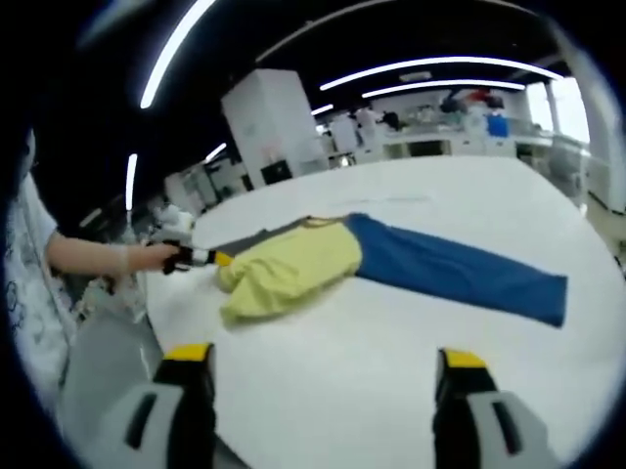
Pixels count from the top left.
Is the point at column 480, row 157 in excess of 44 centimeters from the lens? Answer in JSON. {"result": true}
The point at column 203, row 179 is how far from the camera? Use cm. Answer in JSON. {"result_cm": 487.7}
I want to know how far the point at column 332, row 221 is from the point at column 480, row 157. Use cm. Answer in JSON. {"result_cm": 82.8}
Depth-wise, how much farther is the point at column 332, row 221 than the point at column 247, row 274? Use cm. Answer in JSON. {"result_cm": 16.6}
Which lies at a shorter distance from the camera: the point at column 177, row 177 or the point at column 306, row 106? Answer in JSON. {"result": "point at column 306, row 106"}
